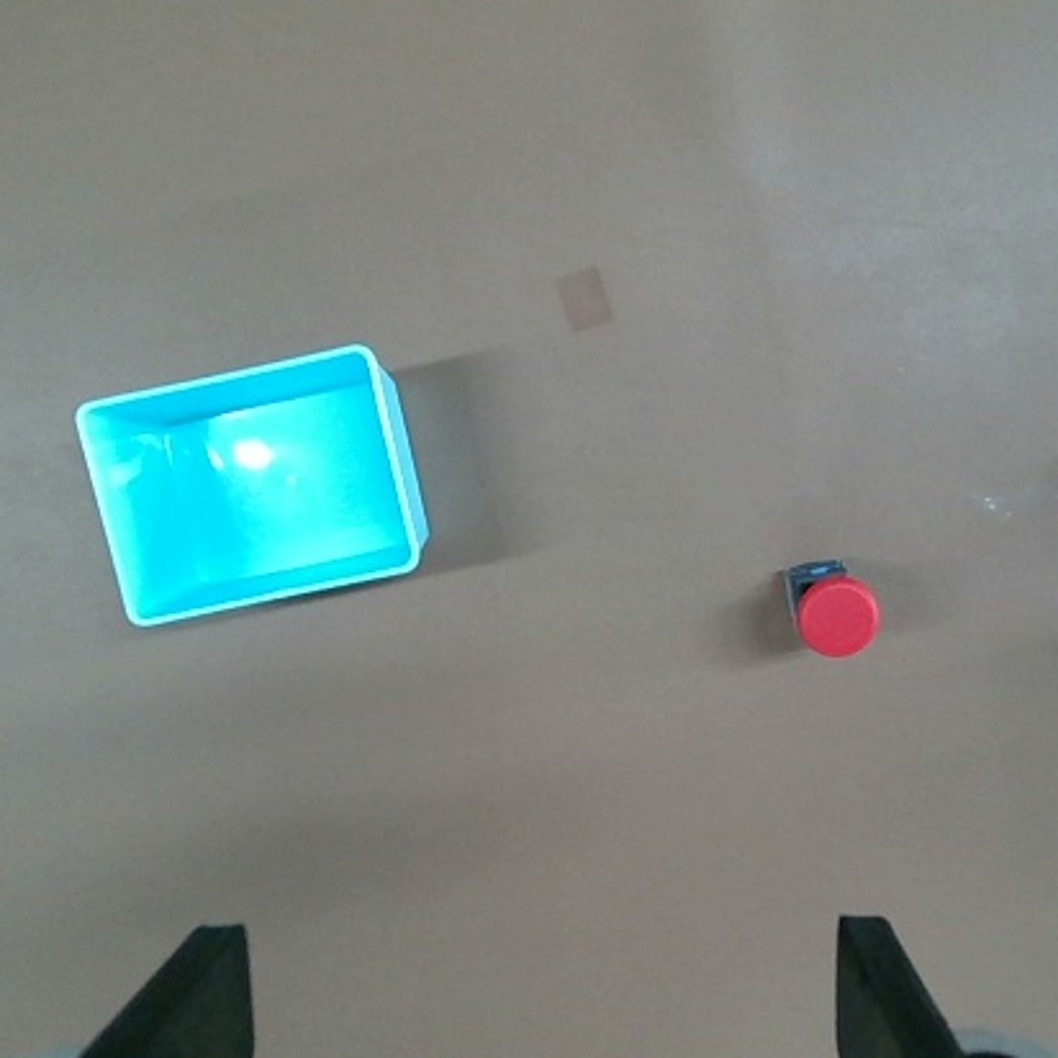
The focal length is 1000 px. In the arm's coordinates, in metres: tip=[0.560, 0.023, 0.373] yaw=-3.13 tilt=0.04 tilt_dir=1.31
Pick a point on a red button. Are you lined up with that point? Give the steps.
Red button: at (841, 615)
Where the gripper would land: (600, 595)
Offset right in the picture ≈ 0.117 m
Offset up in the picture ≈ -0.001 m
Picture right, in the arm's axes = (cos(yaw), sin(yaw)) = (cos(-3.13), sin(-3.13)) = (-1.000, -0.012)
Picture up, in the arm's axes = (-sin(yaw), cos(yaw)) = (0.012, -1.000)
Move = offset right × picture right + offset up × picture up = 0.117 × (-1.000, -0.012) + (-0.001) × (0.012, -1.000) = (-0.117, 0.000) m
Goal = tip + move = (0.560, 0.023) + (-0.117, 0.000) = (0.443, 0.023) m
Distance to move = √((-0.117)² + 0.000²) = 0.117 m
Lined up (within 0.02 m)? 0.117 ≥ 0.02, so no
